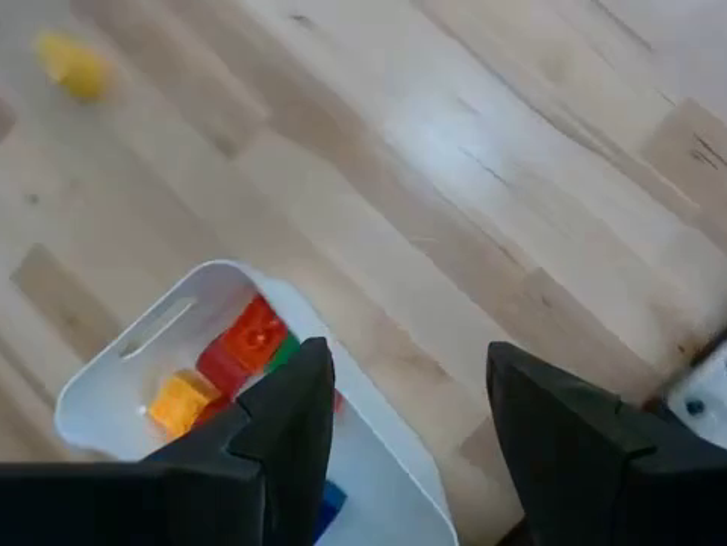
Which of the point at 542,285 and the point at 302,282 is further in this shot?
the point at 302,282

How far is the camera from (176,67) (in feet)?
1.134

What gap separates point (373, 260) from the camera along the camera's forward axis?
1.051ft

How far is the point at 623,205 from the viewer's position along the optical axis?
295mm

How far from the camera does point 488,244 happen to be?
30.8 cm

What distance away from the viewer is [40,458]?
359mm

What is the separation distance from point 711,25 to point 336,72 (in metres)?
0.228

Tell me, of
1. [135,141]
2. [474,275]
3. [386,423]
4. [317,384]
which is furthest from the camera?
[135,141]

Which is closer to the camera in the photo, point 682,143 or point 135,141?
point 682,143

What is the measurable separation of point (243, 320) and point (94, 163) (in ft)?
0.555

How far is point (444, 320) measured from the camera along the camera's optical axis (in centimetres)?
31.2

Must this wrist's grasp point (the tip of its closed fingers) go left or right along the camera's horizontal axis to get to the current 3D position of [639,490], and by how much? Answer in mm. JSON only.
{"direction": "right", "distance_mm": 20}

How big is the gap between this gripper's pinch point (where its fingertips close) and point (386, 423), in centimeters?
19.0

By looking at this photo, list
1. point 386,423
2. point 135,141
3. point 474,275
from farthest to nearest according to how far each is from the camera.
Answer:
point 135,141
point 474,275
point 386,423

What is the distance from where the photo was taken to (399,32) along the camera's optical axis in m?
0.320

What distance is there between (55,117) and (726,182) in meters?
0.451

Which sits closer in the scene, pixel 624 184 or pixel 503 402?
pixel 503 402

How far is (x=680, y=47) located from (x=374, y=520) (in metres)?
0.347

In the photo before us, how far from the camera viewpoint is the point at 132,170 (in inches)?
13.78

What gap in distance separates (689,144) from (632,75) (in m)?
0.054

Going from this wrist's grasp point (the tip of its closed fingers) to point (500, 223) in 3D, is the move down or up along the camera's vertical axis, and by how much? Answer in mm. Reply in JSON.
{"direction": "up", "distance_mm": 50}

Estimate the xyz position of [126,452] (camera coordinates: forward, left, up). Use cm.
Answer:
(28.7, 13.9, -10.5)

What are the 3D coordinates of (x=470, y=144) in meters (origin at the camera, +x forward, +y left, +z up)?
(0.311, -0.068, 0.081)

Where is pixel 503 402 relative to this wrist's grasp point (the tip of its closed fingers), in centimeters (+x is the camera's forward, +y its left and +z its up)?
(-1.2, -1.6, -0.6)

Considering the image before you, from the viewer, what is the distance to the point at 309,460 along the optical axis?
3.24 inches

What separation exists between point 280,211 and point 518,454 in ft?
0.874

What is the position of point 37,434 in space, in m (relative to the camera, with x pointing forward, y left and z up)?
(0.359, 0.239, -0.118)
